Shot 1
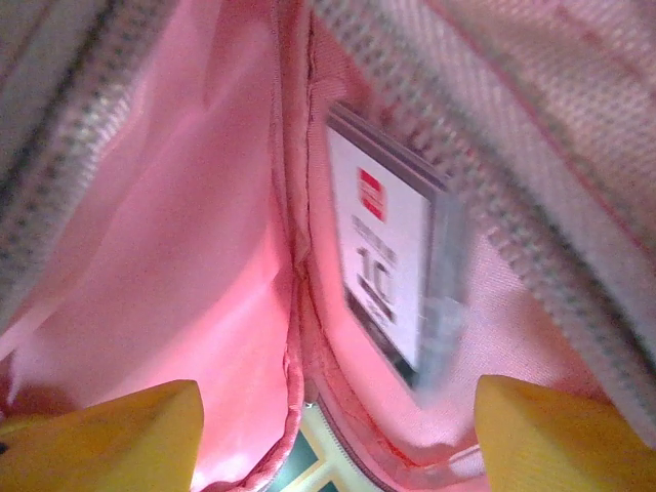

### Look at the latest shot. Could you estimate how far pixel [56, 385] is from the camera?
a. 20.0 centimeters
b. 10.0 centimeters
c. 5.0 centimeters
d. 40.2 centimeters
b

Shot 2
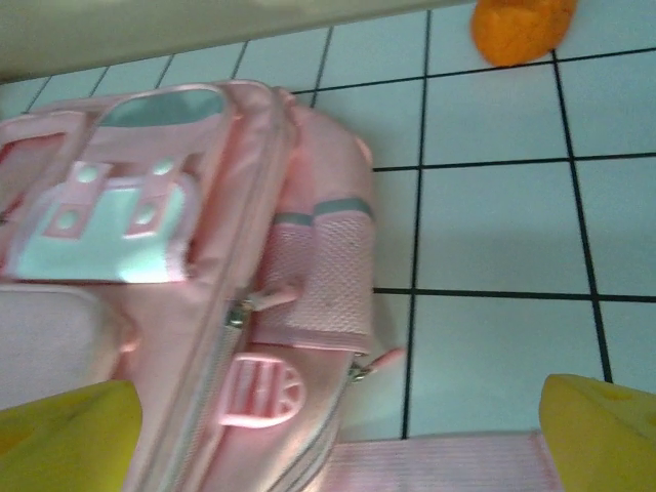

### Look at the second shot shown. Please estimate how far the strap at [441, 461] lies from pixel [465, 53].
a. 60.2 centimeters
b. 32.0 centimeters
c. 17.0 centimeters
b

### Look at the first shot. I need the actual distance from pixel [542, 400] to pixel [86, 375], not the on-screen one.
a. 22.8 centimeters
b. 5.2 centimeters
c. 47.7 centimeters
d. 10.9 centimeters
d

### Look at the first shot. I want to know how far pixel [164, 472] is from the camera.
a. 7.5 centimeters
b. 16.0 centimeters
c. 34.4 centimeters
a

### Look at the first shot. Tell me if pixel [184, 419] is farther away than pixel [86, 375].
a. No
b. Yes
a

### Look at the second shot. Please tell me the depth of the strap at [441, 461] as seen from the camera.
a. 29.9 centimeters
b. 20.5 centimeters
b

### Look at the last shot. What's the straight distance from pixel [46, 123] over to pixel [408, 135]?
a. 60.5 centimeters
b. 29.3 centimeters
b

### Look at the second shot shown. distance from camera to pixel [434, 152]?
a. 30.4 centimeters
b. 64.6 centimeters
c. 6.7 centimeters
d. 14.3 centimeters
a

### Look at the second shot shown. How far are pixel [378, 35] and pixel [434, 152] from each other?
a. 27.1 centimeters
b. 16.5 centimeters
b

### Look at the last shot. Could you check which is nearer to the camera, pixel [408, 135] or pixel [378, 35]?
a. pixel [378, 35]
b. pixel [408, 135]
b

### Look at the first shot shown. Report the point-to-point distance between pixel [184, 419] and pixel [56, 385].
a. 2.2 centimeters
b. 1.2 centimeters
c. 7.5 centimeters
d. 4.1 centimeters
d

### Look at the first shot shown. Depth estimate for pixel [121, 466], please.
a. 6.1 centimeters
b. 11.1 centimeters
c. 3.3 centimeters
a

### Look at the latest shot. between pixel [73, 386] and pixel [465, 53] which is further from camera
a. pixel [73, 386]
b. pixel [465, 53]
b

